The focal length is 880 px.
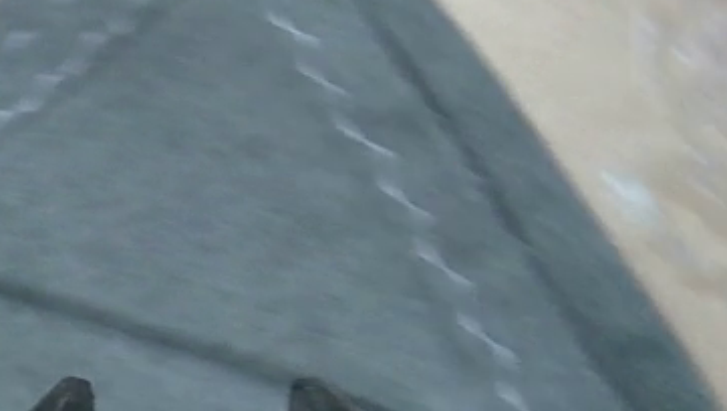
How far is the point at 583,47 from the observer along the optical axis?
259 mm

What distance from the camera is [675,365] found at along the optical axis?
0.775ft

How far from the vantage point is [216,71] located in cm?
28.8

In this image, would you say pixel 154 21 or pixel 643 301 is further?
pixel 154 21

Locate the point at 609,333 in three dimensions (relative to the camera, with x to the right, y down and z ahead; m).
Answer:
(0.063, 0.034, 0.242)

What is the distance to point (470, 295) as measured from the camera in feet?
0.838

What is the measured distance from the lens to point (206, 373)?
26.8 cm

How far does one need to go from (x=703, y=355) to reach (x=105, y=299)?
17.7 centimetres

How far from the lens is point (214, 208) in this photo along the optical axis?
0.921 feet

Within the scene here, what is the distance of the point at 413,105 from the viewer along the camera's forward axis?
268 mm

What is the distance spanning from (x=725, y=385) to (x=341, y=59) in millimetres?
139

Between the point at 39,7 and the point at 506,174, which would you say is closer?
the point at 506,174

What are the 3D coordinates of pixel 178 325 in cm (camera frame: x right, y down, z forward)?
(-6.0, 3.8, 27.5)

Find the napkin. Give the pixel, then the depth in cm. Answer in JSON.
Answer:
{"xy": [218, 190], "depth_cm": 28.1}

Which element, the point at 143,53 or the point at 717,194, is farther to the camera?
the point at 143,53

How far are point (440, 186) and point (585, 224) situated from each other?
0.133 ft

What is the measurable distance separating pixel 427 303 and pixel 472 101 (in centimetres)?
5.9

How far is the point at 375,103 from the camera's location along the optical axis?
0.272 metres
